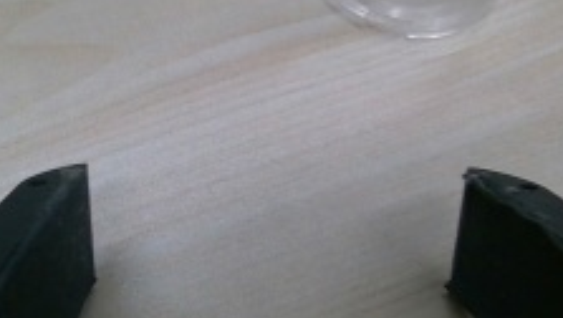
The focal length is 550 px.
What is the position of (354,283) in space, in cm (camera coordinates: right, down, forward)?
(1.4, 2.4, 10.6)

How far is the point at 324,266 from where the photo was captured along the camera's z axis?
0.352ft

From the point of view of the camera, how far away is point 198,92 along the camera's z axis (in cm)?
12.6

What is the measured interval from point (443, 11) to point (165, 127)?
77 millimetres

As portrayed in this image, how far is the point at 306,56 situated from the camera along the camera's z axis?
135 mm

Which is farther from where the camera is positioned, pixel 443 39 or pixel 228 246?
pixel 443 39

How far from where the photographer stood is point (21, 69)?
0.12 meters

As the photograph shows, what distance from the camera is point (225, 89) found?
12.7 centimetres

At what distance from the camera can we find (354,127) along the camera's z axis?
12.5cm

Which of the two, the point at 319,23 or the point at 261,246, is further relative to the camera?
the point at 319,23

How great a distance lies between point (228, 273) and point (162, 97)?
4.5 centimetres

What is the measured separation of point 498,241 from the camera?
82 millimetres

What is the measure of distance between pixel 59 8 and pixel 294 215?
0.08 m

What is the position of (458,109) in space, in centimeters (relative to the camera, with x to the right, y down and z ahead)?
(4.0, -1.1, 13.0)

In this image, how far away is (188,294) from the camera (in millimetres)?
102

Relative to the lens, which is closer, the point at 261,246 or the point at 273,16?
the point at 261,246

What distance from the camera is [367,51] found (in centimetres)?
13.7

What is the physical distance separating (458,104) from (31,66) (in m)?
0.10

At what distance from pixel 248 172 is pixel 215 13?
0.154 feet

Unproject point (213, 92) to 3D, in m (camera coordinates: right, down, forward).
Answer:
(-0.016, -0.015, 0.127)

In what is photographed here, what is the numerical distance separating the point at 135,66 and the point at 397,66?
0.206 ft
